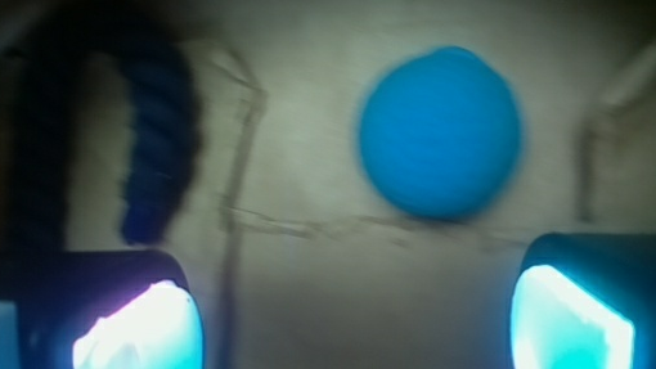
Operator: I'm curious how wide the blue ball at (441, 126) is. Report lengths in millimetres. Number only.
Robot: 38
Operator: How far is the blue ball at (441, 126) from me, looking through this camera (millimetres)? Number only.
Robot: 93
